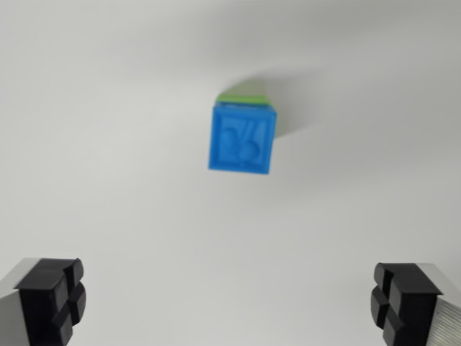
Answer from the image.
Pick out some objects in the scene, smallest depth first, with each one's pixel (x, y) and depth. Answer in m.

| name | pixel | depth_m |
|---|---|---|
| blue toy block | [243, 135] | 0.310 |
| green toy block | [256, 99] | 0.371 |

